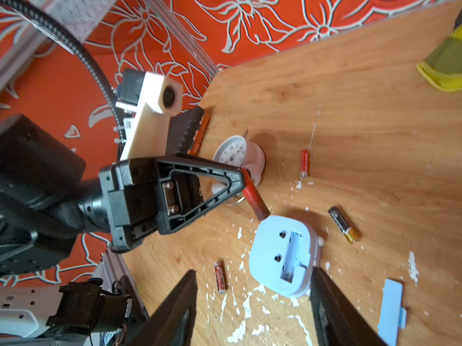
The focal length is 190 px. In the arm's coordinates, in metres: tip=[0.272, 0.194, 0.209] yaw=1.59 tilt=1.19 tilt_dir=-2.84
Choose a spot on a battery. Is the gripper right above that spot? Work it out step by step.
Battery: at (220, 275)
Spot straight below the gripper: (351, 305)
Error right in the image ≈ -0.201 m
Error up in the image ≈ 0.045 m
Image right, in the arm's axes = (cos(yaw), sin(yaw)) = (cos(1.59), sin(1.59)) = (-0.019, 1.000)
Image up, in the arm's axes = (-sin(yaw), cos(yaw)) = (-1.000, -0.019)
Move = error right × image right + error up × image up = -0.201 × (-0.019, 1.000) + 0.045 × (-1.000, -0.019) = (-0.041, -0.202) m
Goal = tip + move = (0.272, 0.194) + (-0.041, -0.202) = (0.231, -0.008) m
Distance to move = √((-0.041)² + (-0.202)²) = 0.206 m
Lined up (within 0.02 m)? 0.206 ≥ 0.02, so no
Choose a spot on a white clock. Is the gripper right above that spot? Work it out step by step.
White clock: at (239, 153)
Spot straight below the gripper: (351, 305)
Error right in the image ≈ -0.142 m
Error up in the image ≈ 0.249 m
Image right, in the arm's axes = (cos(yaw), sin(yaw)) = (cos(1.59), sin(1.59)) = (-0.019, 1.000)
Image up, in the arm's axes = (-sin(yaw), cos(yaw)) = (-1.000, -0.019)
Move = error right × image right + error up × image up = -0.142 × (-0.019, 1.000) + 0.249 × (-1.000, -0.019) = (-0.246, -0.147) m
Goal = tip + move = (0.272, 0.194) + (-0.246, -0.147) = (0.026, 0.047) m
Distance to move = √((-0.246)² + (-0.147)²) = 0.287 m
Lined up (within 0.02 m)? 0.287 ≥ 0.02, so no
